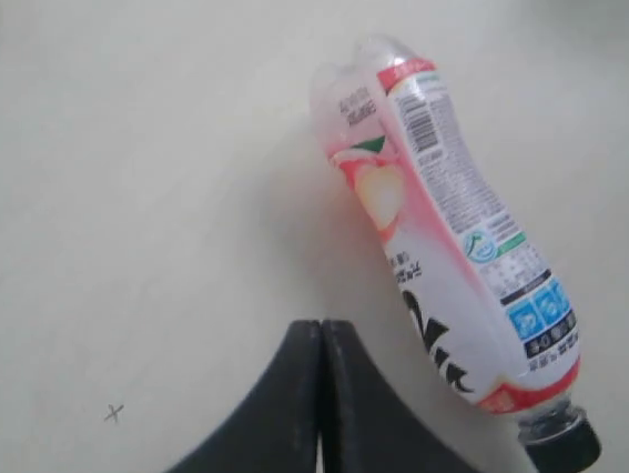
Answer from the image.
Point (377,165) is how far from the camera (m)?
The depth is 0.240 meters.
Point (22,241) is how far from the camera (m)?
The depth is 0.272 meters.
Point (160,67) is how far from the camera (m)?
The depth is 0.295 meters.
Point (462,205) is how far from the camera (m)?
The depth is 0.233 meters.
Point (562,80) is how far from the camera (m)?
The depth is 0.318 meters.
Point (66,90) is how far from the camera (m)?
The depth is 0.288 meters.
